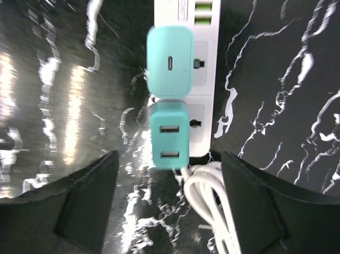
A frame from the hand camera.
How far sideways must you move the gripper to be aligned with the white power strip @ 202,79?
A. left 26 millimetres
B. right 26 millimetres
B
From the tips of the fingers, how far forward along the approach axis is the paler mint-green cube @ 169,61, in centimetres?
2.9 centimetres
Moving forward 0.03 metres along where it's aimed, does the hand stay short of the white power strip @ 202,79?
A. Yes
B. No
A
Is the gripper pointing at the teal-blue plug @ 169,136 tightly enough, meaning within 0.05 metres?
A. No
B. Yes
B
